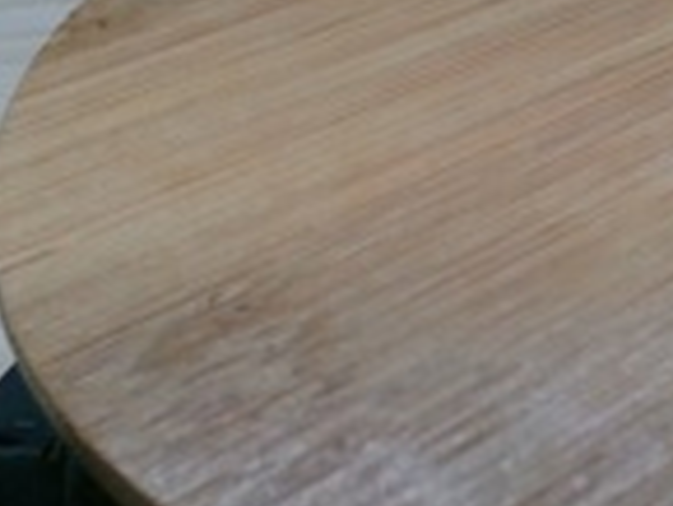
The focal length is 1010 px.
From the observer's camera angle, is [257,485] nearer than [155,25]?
Yes

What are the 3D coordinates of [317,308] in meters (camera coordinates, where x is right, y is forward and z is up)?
(-0.001, 0.045, -0.002)

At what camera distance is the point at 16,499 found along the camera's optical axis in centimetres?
6.6

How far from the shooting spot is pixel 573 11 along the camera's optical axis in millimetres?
59

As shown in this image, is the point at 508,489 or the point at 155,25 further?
the point at 155,25

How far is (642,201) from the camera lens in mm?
48

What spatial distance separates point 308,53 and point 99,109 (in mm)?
12

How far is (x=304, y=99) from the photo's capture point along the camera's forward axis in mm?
55

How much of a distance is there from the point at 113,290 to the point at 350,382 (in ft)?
0.04

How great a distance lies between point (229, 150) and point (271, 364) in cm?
1.4

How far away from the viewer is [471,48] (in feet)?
0.19

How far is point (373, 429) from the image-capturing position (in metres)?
0.04

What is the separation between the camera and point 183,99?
5.6 centimetres

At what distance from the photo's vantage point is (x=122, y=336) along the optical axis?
45 mm

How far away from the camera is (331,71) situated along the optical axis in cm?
5.7

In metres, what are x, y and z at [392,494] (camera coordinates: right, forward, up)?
(0.002, 0.038, -0.009)

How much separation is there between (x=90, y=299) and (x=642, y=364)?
24mm

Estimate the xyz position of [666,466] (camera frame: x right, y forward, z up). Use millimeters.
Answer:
(13, 38, -8)
